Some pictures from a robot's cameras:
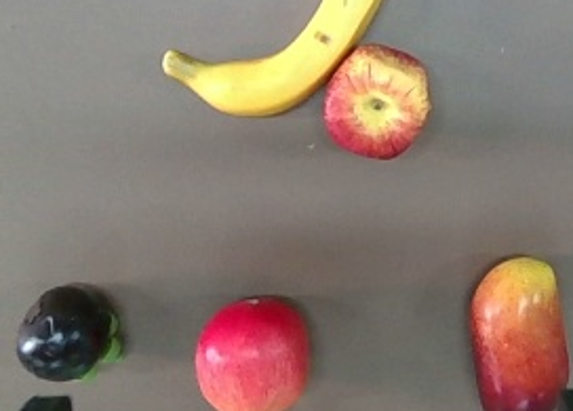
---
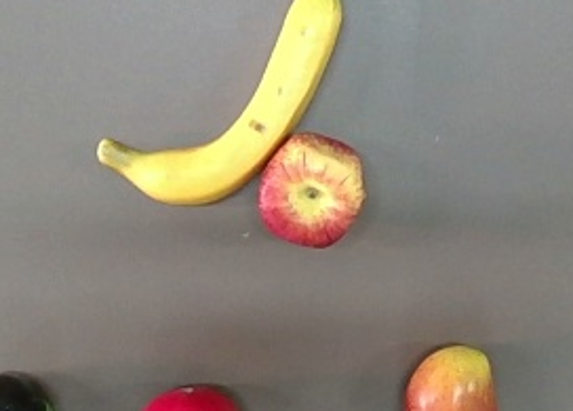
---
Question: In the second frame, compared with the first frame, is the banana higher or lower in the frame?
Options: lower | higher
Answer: lower

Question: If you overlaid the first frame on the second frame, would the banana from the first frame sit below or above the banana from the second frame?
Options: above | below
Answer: above

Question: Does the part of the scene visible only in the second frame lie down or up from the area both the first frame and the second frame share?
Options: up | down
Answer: up

